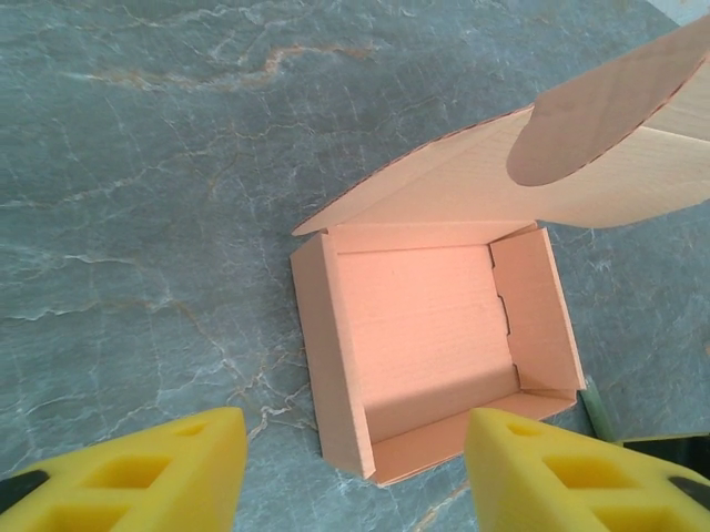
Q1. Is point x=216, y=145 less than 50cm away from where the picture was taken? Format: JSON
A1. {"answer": true}

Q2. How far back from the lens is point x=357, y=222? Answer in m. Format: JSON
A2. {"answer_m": 0.195}

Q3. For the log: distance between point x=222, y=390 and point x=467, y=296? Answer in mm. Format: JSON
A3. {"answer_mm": 160}

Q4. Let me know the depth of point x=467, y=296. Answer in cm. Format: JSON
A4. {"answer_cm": 27.6}

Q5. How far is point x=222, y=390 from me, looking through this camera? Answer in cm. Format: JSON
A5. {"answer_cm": 18.8}

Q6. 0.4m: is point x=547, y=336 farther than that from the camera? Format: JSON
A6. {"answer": false}

